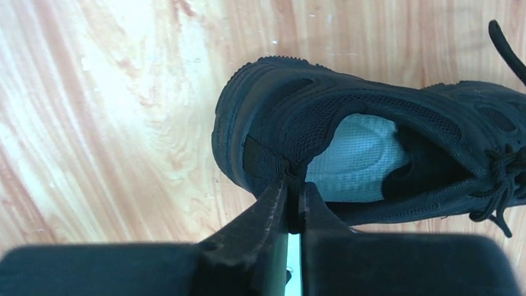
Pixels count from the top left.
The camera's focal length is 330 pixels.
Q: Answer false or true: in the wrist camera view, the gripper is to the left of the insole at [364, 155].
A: true
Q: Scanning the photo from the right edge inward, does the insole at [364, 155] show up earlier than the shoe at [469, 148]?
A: no
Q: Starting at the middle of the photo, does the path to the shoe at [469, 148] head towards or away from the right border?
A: towards
